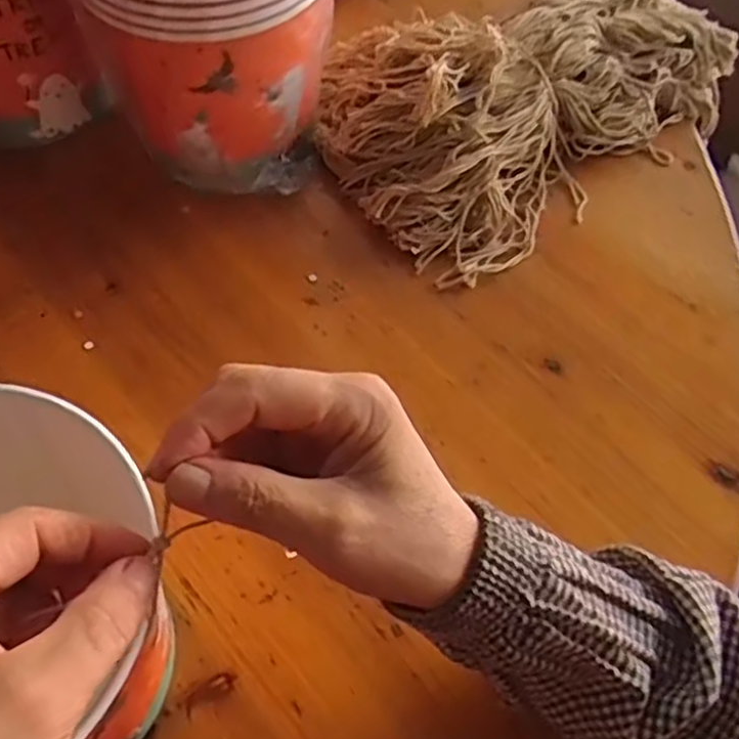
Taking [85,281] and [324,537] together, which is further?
[85,281]

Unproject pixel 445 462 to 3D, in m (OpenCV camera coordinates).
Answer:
(0.045, 0.055, 0.434)

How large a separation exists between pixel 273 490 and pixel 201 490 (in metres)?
0.023

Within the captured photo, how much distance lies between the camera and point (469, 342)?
47.8 centimetres

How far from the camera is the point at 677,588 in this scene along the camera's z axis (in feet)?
0.971

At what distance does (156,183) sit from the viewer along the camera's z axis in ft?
1.750

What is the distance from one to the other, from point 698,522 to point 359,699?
0.211m

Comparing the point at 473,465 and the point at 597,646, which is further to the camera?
the point at 473,465

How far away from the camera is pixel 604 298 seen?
19.73 inches

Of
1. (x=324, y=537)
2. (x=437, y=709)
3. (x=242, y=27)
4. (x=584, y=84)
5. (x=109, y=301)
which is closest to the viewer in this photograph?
(x=324, y=537)

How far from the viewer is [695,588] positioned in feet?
0.990

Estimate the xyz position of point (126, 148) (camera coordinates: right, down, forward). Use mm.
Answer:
(-183, -165, 547)

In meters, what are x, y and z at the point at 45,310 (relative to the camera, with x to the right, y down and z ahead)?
(-0.213, -0.039, 0.475)

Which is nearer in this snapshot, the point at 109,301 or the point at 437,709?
the point at 437,709

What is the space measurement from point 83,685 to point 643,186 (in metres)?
0.514

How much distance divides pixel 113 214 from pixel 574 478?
36.0 cm

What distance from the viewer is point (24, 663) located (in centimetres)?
18.6

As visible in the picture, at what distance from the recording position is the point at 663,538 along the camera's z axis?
0.411 m

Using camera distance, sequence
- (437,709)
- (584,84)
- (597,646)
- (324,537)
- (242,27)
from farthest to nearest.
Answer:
1. (584,84)
2. (242,27)
3. (437,709)
4. (597,646)
5. (324,537)

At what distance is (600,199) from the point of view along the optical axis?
1.800ft

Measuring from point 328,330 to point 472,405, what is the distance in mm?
106

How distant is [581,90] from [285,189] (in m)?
0.230

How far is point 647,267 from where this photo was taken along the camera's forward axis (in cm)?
51.8
